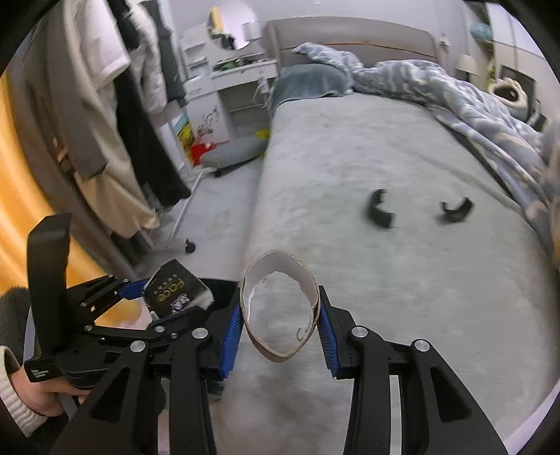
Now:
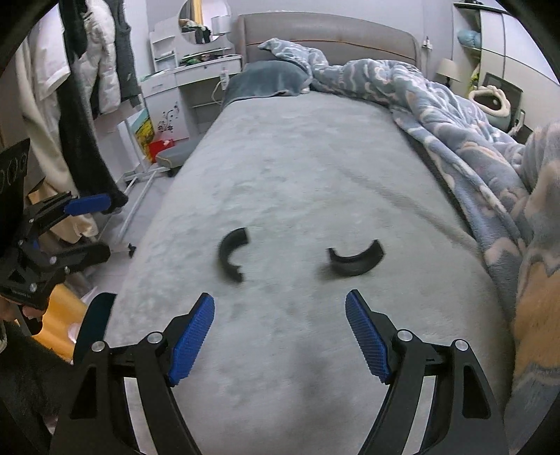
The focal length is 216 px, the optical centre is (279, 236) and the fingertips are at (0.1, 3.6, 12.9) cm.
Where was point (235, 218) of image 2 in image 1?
[360, 187]
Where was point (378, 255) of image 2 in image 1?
[468, 208]
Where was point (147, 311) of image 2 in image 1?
[315, 259]
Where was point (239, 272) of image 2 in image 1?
[391, 219]
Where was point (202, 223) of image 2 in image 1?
[331, 191]
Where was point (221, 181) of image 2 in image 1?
[328, 161]
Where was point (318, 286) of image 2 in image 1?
[439, 228]
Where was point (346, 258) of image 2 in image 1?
[451, 210]
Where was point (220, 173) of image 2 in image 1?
[322, 156]
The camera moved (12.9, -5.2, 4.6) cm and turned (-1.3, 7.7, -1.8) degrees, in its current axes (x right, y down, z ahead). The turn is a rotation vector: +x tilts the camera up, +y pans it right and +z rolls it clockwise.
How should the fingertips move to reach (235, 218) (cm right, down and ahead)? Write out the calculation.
Match in image 1: (360, 187)
Lens distortion: too large to triangulate
Depth ≈ 24.8 cm
Right of the camera ≈ -5.2 cm
Down from the camera ≈ -2.1 cm
Offset = (right, down, depth) - fingertips = (-5.2, -2.1, 24.8) - (0.1, 3.6, 12.9) = (-5.3, -5.7, 11.9) cm
Would the fingertips close on that exact spot? no
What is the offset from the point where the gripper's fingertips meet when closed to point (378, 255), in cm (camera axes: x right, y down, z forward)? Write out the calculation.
Match in image 1: (468, 208)
Lens distortion: too large to triangulate
Depth ≈ 17.3 cm
Right of the camera ≈ 8.6 cm
Down from the camera ≈ 1.7 cm
Offset = (right, down, depth) - fingertips = (8.6, 1.7, 17.3) - (0.1, 3.6, 12.9) = (8.5, -1.9, 4.4) cm
Would the fingertips close on that exact spot? no
